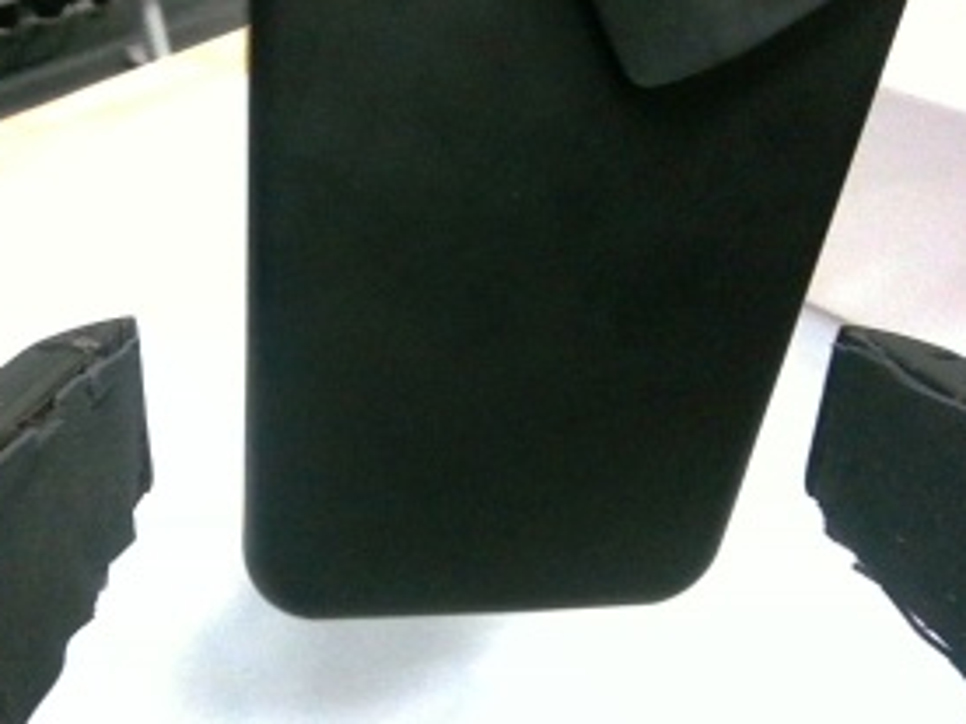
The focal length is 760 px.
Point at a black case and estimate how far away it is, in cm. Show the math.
Location: (547, 183)
Edge pixels: (249, 260), (809, 267)
Apparent span = √((809 - 249)² + (267 - 260)²) = 560 px
True span ≈ 7.3 cm
Distance from the camera = focal length · true span / apparent span = 760 · 7.3 / 560 = 9.9 cm
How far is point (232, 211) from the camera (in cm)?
34.8
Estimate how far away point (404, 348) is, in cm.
9.9
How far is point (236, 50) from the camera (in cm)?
51.3
